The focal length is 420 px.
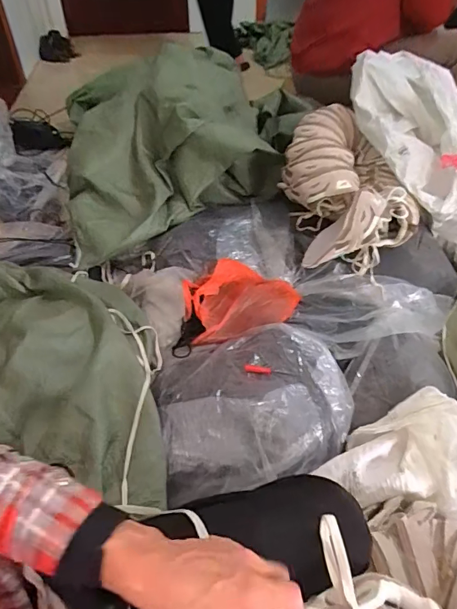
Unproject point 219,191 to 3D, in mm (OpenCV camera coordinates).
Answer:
(-25, -325, 1218)

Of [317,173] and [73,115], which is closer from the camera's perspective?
[317,173]

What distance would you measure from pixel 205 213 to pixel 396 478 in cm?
82.3

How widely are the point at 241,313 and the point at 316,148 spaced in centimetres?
44.1

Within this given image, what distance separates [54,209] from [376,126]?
103.9 centimetres

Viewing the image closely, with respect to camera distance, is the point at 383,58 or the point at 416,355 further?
the point at 383,58

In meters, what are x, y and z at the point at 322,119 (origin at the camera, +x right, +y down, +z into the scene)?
(0.240, -0.474, 1.082)

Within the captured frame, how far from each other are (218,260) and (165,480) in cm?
51.8

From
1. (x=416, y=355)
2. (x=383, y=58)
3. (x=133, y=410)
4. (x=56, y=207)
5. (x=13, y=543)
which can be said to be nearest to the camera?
(x=13, y=543)

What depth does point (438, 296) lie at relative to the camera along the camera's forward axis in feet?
3.51

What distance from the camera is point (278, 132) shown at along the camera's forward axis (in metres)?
1.46

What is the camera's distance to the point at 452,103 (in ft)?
3.38

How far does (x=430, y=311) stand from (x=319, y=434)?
1.649 feet

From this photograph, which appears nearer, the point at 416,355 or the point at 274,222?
the point at 416,355

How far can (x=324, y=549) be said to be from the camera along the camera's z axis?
0.38 m

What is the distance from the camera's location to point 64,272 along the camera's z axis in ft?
3.48

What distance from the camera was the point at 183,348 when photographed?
2.988 feet

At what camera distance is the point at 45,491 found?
312 mm

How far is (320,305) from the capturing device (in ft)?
3.33

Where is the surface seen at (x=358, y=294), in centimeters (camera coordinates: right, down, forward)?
(31.5, -2.4, 102.8)

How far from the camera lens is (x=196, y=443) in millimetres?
711

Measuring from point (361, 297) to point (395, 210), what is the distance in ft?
0.70

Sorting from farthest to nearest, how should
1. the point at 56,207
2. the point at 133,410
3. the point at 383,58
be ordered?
the point at 56,207, the point at 383,58, the point at 133,410
